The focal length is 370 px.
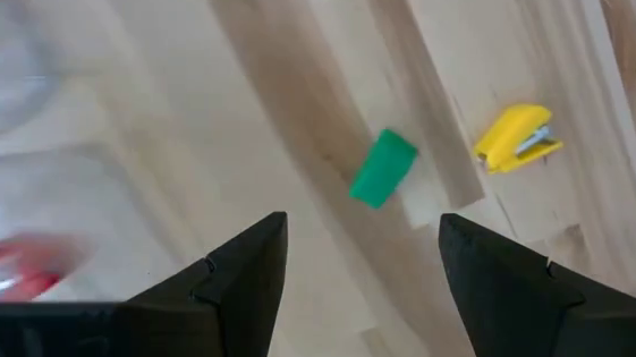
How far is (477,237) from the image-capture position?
8.7cm

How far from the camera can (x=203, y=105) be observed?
0.632ft

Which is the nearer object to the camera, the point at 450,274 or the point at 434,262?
the point at 450,274

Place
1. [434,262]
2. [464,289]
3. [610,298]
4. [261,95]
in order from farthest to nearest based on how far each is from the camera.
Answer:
1. [434,262]
2. [261,95]
3. [464,289]
4. [610,298]

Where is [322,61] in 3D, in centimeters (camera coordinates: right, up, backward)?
(0.2, 6.0, -18.7)

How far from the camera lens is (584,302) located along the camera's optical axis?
5.8cm

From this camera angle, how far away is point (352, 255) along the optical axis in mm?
212

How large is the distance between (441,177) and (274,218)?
12.7cm

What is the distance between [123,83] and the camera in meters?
0.190

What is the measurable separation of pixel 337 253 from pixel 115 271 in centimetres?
12.8

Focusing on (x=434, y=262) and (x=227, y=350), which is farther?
(x=434, y=262)

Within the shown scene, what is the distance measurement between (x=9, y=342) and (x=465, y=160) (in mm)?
198

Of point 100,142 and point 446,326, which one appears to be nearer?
point 100,142

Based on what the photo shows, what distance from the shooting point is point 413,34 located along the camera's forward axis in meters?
0.183

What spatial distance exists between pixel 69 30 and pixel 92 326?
20.0cm

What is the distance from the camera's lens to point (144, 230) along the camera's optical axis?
210 millimetres

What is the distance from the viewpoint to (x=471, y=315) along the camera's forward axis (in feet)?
0.288

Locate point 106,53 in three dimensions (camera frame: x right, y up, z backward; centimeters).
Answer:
(-10.6, 6.3, -18.7)

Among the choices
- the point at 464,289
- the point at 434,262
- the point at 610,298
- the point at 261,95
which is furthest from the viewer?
the point at 434,262

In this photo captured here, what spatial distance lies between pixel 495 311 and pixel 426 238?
0.135 metres

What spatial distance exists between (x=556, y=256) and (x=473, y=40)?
13.6 centimetres

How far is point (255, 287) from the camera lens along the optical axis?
7.7 centimetres

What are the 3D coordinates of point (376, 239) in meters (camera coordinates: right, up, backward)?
(0.034, -0.035, -0.210)
